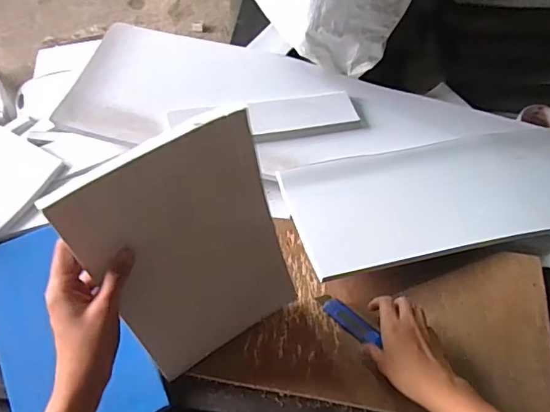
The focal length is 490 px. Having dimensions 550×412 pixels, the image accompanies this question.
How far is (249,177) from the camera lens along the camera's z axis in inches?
17.39

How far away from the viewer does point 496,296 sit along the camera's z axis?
595mm

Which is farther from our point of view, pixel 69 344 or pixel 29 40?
pixel 29 40

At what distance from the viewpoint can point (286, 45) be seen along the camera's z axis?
2.634 ft

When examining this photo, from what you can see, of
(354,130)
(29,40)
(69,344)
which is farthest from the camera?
(29,40)

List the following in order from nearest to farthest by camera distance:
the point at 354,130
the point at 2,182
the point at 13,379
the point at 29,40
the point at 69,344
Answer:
the point at 69,344
the point at 13,379
the point at 2,182
the point at 354,130
the point at 29,40

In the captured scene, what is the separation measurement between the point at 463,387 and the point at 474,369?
0.131 meters

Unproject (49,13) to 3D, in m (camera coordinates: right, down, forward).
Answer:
(-0.500, -0.428, 1.099)

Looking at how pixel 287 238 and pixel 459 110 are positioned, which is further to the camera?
pixel 459 110

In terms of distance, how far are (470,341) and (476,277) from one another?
0.285ft

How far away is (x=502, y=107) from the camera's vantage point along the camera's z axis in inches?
36.43

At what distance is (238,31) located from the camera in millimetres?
986

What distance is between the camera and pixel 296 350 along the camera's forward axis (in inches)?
22.41

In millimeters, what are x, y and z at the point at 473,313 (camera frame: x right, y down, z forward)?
(240, 130, 584)

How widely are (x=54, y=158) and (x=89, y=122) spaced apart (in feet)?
0.235

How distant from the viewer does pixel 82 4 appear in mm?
1111

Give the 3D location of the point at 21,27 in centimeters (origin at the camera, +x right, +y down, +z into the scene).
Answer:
(-55.1, -39.0, 108.1)

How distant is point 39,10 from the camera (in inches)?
43.42

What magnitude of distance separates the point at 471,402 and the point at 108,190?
34.6 cm

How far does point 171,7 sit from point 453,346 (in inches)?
36.27

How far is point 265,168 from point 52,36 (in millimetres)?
649

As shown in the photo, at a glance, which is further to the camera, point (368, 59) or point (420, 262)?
point (368, 59)

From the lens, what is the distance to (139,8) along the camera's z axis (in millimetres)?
1104
